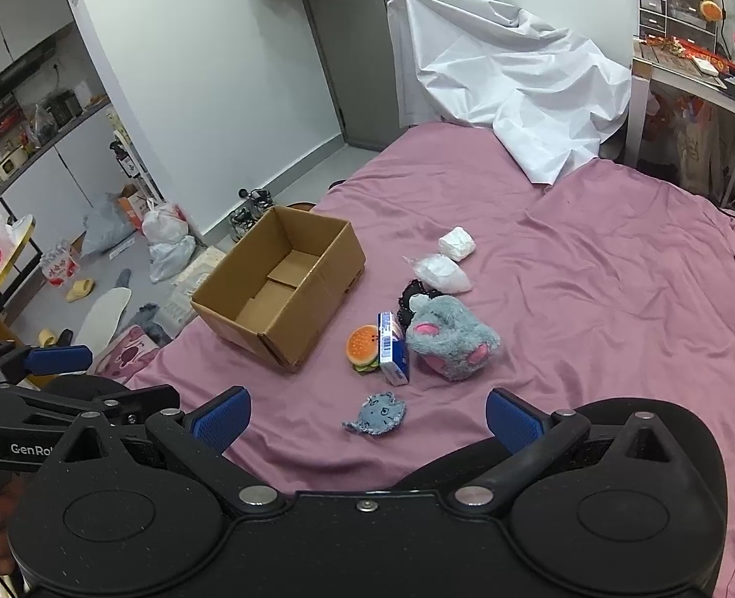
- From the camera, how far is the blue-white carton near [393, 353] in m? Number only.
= 0.392
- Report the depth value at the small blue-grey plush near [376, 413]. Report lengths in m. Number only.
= 0.375
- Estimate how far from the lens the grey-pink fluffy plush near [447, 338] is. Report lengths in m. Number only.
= 0.368
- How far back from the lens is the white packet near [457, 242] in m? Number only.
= 0.497
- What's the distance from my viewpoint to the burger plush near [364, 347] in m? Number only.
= 0.432
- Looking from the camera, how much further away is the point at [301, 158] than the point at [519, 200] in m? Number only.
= 1.132
